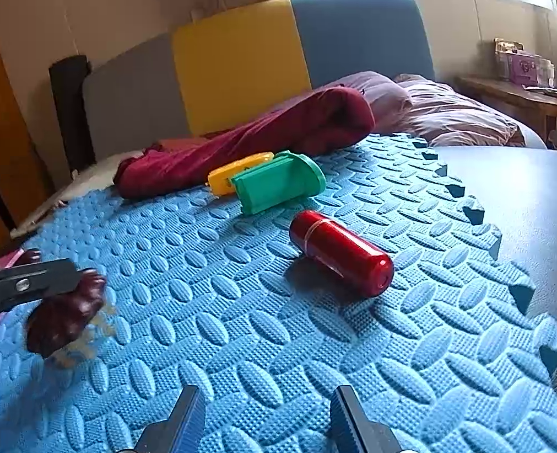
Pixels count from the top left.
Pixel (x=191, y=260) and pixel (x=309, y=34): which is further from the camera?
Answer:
pixel (x=309, y=34)
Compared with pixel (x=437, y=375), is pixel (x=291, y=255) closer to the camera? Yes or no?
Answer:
no
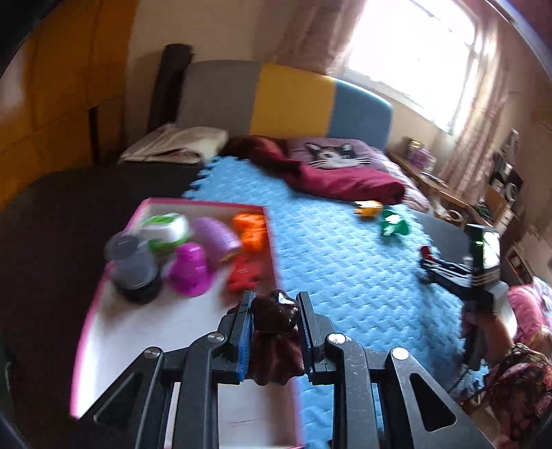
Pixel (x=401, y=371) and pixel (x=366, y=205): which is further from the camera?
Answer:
pixel (x=366, y=205)
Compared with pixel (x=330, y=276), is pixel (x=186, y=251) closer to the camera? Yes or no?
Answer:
yes
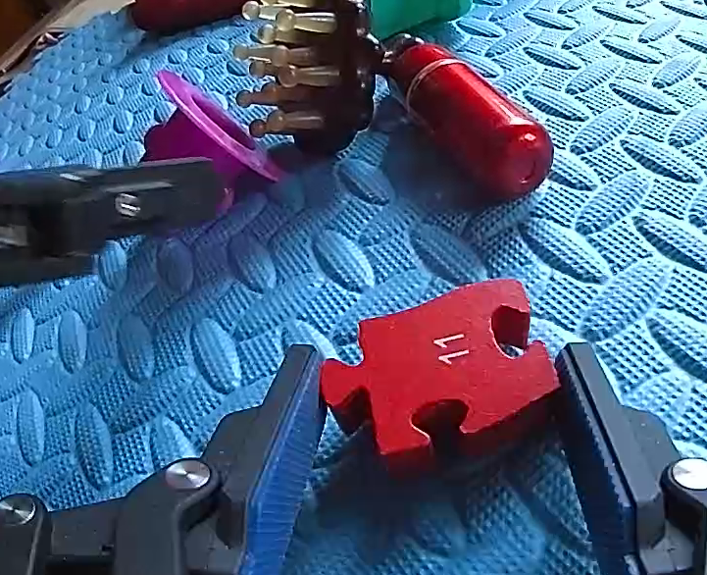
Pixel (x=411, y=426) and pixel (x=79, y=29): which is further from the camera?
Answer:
pixel (x=79, y=29)
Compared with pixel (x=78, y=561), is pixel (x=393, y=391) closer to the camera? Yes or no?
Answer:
no
